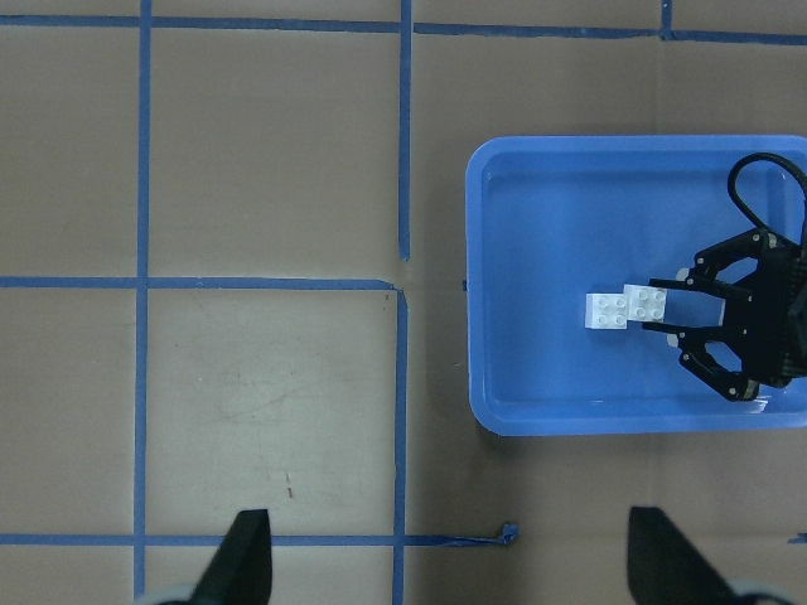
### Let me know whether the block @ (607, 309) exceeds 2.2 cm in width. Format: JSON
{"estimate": true}

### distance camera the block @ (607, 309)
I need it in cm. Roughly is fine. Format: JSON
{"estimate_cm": 53}

